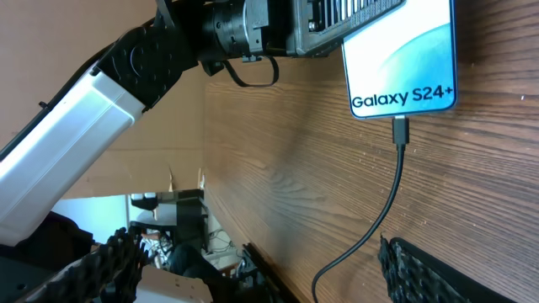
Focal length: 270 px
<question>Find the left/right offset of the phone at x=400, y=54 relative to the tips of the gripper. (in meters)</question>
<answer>right: 0.096 meters</answer>
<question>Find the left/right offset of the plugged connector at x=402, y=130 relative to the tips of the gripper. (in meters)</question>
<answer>right: 0.104 meters</answer>
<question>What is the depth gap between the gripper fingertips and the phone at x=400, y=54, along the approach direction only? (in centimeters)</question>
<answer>13.7 centimeters</answer>
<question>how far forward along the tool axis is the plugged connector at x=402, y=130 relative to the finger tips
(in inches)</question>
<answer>5.1 inches</answer>
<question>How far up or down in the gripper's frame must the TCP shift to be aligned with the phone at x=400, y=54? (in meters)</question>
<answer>up: 0.053 meters</answer>
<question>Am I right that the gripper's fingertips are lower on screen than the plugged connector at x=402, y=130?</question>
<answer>yes</answer>
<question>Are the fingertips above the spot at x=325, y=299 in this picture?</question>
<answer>yes</answer>
